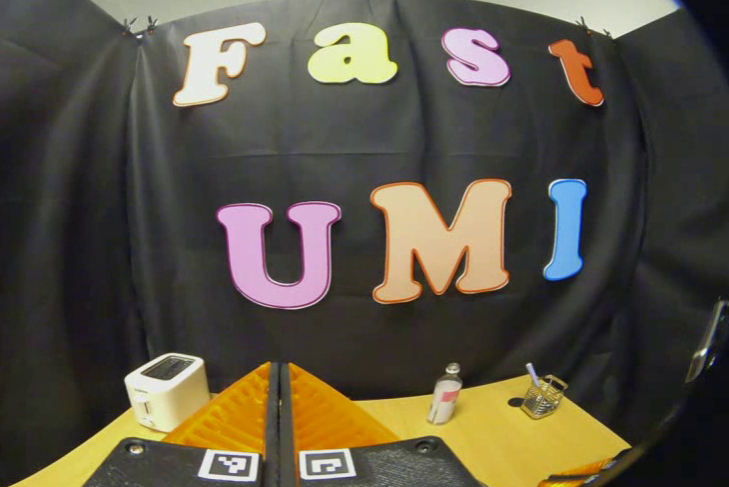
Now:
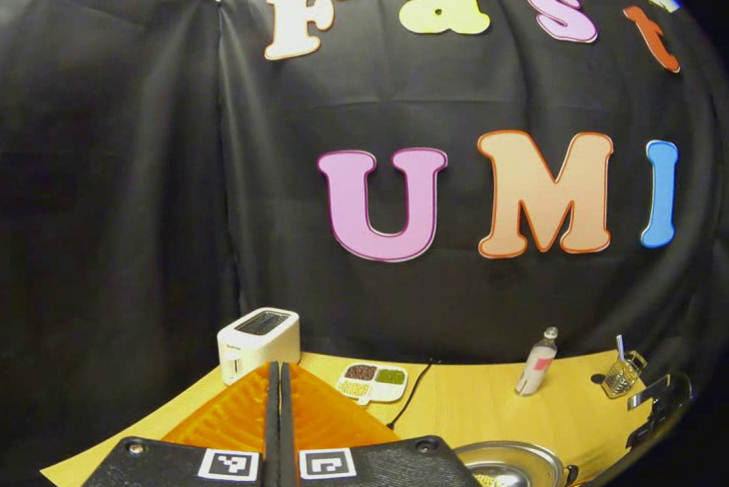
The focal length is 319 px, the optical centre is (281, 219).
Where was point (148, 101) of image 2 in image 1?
[56, 145]
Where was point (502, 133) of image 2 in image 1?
[395, 185]
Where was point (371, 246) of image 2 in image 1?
[270, 295]
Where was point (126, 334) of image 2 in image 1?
[39, 379]
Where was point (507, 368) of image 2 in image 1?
[417, 400]
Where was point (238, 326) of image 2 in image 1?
[144, 371]
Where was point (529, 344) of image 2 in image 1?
[433, 379]
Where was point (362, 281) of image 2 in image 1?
[262, 327]
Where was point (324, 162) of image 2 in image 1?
[222, 214]
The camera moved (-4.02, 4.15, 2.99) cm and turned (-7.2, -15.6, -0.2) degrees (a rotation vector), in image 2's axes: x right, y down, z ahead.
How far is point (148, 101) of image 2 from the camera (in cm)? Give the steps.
In image 1: (56, 145)
Lens distortion: too large to triangulate
Depth by eye ~ 76.1 cm
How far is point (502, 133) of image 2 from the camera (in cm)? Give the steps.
In image 1: (395, 185)
Lens distortion: too large to triangulate
Depth by eye ~ 56.9 cm
